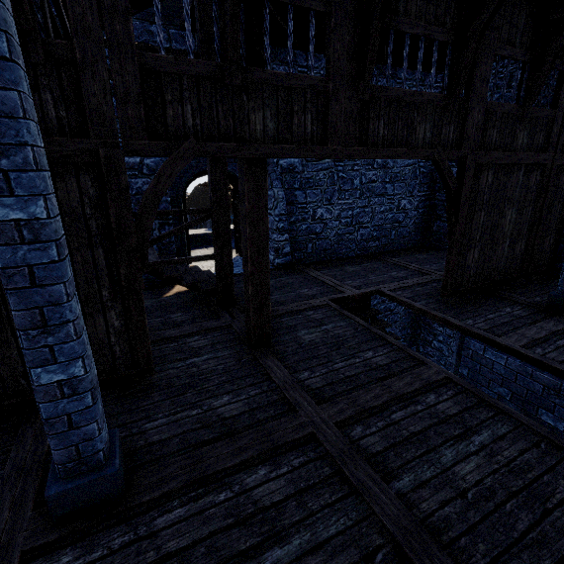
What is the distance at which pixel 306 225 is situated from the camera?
32.2ft

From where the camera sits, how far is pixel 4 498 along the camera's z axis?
115 inches

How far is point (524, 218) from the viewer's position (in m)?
7.52

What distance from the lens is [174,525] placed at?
2.71 meters

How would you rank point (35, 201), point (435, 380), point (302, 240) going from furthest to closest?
point (302, 240) → point (435, 380) → point (35, 201)

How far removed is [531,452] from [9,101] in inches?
209

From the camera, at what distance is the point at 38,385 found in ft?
7.84

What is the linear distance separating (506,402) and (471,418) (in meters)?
2.24

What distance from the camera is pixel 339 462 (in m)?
3.23

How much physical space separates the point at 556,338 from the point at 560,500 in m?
3.66

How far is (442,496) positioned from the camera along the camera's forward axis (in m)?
2.92

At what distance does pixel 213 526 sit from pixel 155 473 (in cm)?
81

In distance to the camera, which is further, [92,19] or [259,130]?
[259,130]

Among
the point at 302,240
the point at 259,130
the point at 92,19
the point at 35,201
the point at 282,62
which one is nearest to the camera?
the point at 35,201

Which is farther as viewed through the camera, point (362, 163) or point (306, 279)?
point (362, 163)

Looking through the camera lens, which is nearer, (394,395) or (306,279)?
(394,395)

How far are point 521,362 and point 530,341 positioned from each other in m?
0.59

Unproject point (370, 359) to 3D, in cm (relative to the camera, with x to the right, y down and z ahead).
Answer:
(139, 121, 501)

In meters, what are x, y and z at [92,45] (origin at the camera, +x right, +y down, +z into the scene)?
(-1.91, -2.40, 3.13)

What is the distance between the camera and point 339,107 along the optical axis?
14.9 ft

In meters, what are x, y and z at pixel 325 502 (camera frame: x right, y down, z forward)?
(0.38, 1.96, 2.88)

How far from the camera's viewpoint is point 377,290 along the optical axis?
7.93 m

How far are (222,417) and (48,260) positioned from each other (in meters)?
2.61
